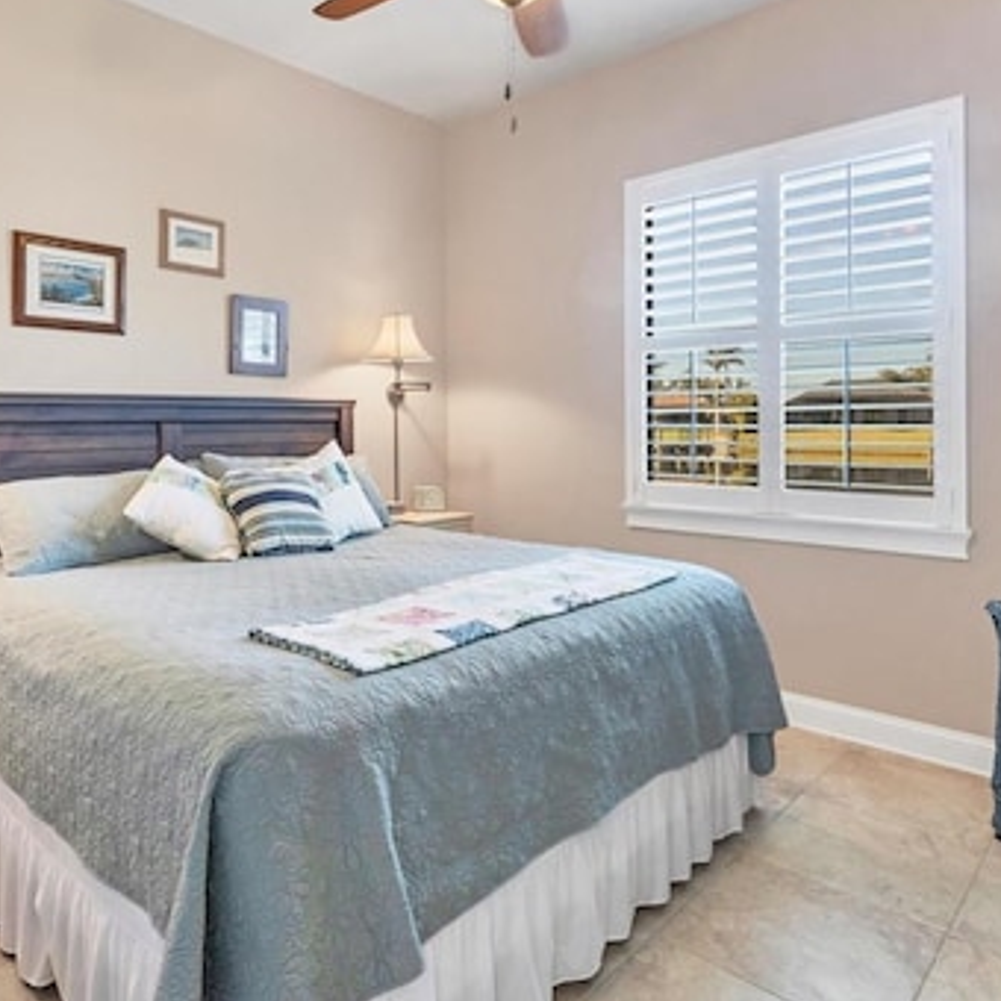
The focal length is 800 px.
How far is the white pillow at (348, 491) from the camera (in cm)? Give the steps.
Opposite edges: (325, 445), (365, 535)
Actual size ≈ 37.4 cm
Size in pixels = √((365 − 325)² + (535 − 445)²) = 98 px
Distance = focal length × actual size / size in pixels = 800 × 37.4 / 98 = 305.3 cm
